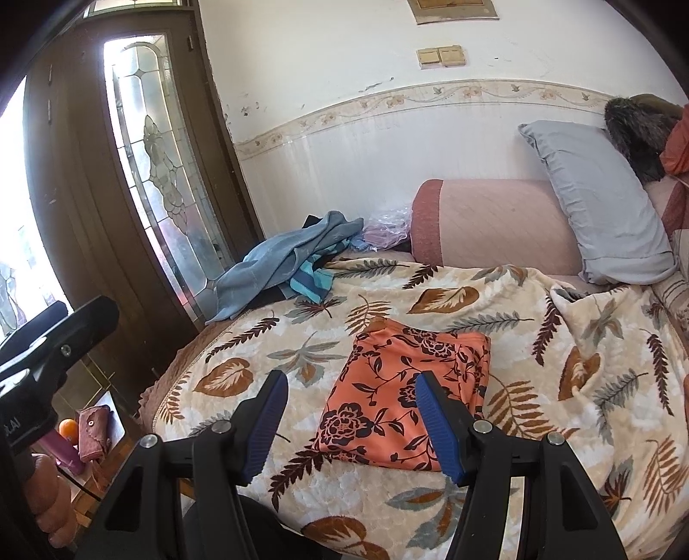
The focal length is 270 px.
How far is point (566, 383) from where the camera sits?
0.33 m

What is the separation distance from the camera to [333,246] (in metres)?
0.88

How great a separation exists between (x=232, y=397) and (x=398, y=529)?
1.281ft

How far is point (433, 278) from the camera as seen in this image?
67.4cm

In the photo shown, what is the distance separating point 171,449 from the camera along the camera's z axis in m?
0.07

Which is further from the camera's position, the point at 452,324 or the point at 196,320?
the point at 196,320

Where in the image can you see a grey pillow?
(598,202)

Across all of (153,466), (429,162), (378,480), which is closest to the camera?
(153,466)

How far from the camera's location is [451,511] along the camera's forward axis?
0.24 m

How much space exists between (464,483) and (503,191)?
83.8 centimetres

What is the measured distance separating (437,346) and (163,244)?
3.455 feet

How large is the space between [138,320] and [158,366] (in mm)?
207

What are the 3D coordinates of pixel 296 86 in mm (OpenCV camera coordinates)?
(-234, -962, 862)

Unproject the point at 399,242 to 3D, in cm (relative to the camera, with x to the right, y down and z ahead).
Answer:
(16.4, -19.8, 83.7)

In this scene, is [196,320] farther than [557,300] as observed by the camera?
Yes

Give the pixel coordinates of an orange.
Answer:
(69,428)

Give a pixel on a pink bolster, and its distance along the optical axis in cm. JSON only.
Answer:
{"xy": [495, 224], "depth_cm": 64.4}

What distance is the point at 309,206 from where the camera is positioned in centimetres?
122.0

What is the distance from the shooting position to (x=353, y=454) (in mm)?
319

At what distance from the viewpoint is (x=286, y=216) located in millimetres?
1310
